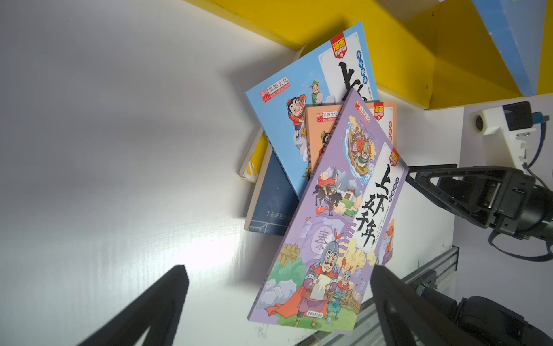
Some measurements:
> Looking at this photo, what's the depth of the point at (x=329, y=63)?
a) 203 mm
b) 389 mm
a
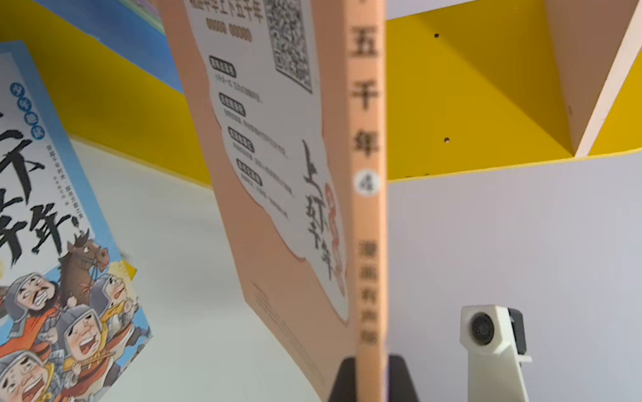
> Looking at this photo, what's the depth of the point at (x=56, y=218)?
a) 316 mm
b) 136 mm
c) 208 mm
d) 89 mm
a
